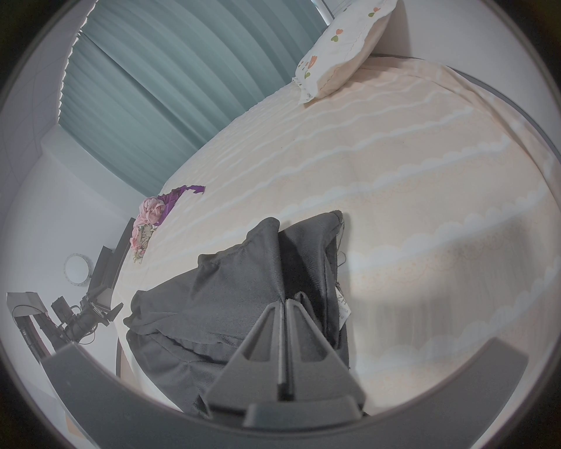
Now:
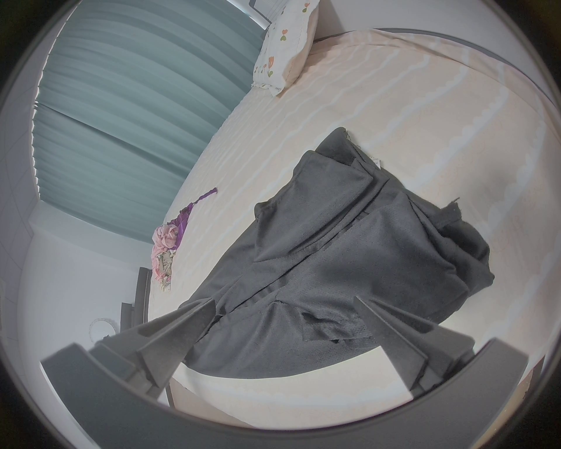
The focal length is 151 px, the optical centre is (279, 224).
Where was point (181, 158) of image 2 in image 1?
[201, 127]
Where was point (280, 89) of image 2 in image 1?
[310, 97]
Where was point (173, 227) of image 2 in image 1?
[161, 204]
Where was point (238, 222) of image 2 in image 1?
[199, 249]
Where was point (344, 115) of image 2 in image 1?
[359, 181]
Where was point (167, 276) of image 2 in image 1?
[142, 249]
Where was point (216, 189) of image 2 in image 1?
[203, 189]
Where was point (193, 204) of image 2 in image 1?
[185, 189]
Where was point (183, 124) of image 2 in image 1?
[213, 96]
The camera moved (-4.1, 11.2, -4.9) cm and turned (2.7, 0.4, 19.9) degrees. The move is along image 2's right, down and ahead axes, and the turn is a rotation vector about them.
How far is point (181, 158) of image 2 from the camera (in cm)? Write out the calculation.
Same point in image 1: (201, 127)
Lens distortion: too large to triangulate
Depth ≈ 137.3 cm
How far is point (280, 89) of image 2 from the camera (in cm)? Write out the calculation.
Same point in image 1: (310, 97)
Lens distortion: too large to triangulate
Depth ≈ 39.4 cm
